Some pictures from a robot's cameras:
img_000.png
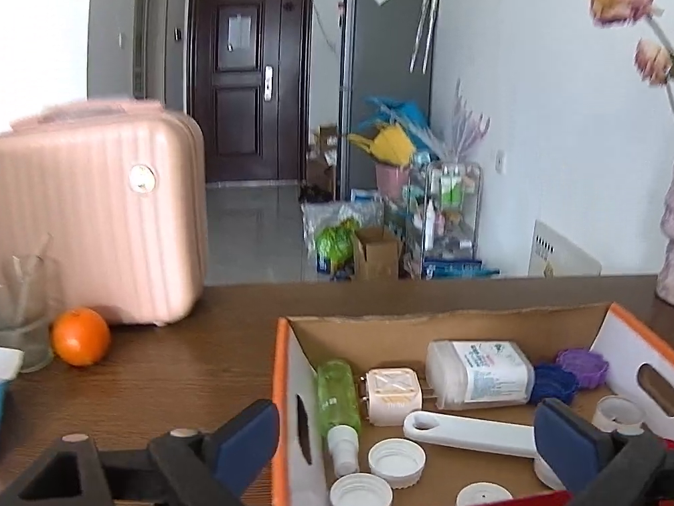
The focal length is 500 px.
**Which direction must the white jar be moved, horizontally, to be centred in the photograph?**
left

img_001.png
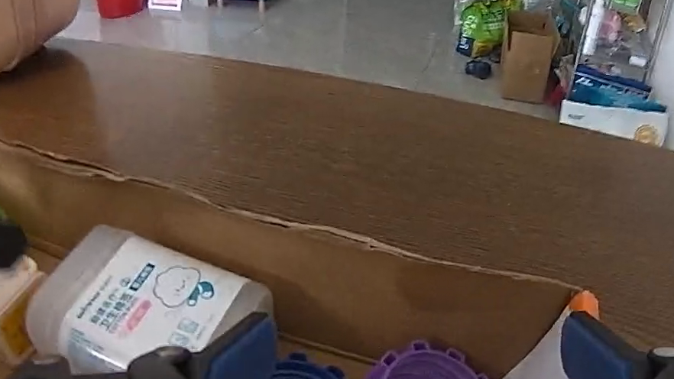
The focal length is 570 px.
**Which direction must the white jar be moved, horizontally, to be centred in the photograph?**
right

